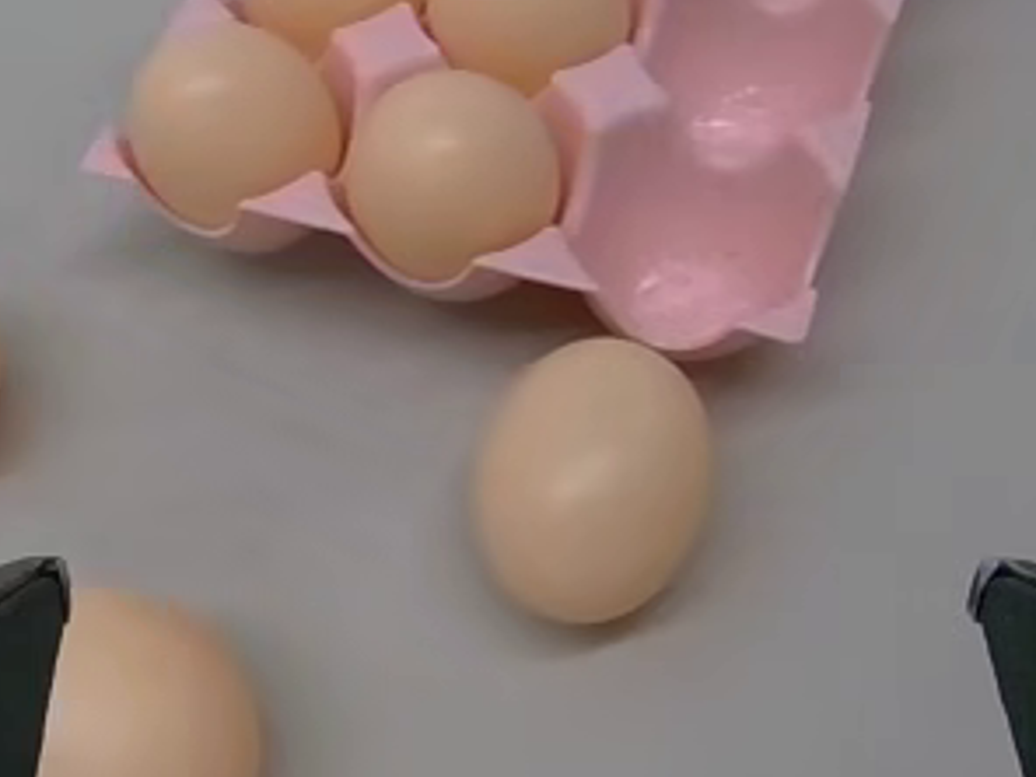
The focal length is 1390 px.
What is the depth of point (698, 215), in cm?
25.8
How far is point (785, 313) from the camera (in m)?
0.23
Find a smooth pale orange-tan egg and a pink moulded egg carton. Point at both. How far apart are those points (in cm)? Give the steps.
Smooth pale orange-tan egg: pixel (449, 173), depth ≈ 23.2 cm
Pink moulded egg carton: pixel (708, 138), depth ≈ 27.3 cm
Gap across the image ≈ 5.6 cm
Depth gap = 27.3 − 23.2 = 4.1 cm
Straight-line distance = √(gap across the image² + depth gap²) = √(5.6² + 4.1²) = 6.9 cm
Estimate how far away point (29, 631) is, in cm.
9.1
